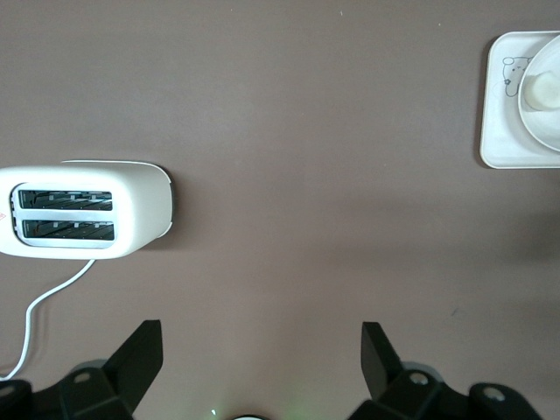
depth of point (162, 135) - 590 mm
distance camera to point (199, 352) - 660 mm
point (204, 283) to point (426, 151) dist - 468 mm
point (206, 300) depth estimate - 642 mm
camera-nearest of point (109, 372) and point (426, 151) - point (109, 372)
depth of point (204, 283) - 636 mm
